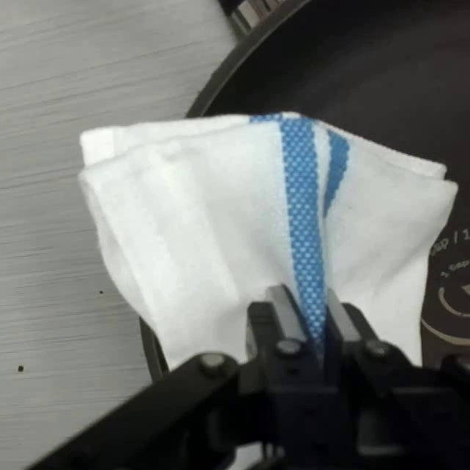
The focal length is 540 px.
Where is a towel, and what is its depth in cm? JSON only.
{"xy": [244, 203], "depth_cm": 15.9}
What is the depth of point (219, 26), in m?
0.263
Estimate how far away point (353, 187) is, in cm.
16.8
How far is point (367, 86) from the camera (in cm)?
25.0
